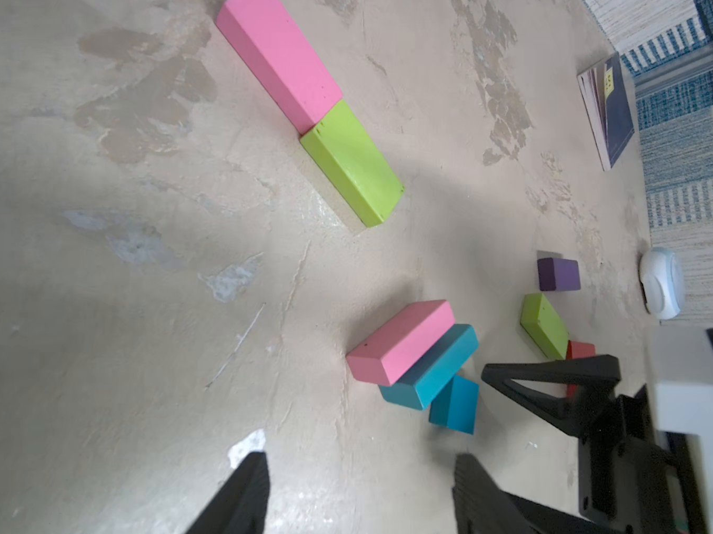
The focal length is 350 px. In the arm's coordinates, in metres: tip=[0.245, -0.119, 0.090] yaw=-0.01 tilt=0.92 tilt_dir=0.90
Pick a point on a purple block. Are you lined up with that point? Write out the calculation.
Purple block: at (558, 270)
Where the gripper would land if lowered straight down: (261, 429)
Gap right in the picture: about 0.276 m
Gap up in the picture: about 0.099 m
Picture right, in the arm's axes = (cos(yaw), sin(yaw)) = (cos(-0.01), sin(-0.01)) = (1.000, -0.010)
Picture up, in the arm's axes = (-sin(yaw), cos(yaw)) = (0.010, 1.000)
Move = gap right * picture right + gap up * picture up = 0.276 * (1.000, -0.010) + 0.099 * (0.010, 1.000) = (0.277, 0.096) m
Goal = tip + move = (0.245, -0.119) + (0.277, 0.096) = (0.522, -0.023) m
Length of the move = sqrt(0.277^2 + 0.096^2) = 0.293 m
Lined up (within 0.02 m)? 0.293 >= 0.02, so no
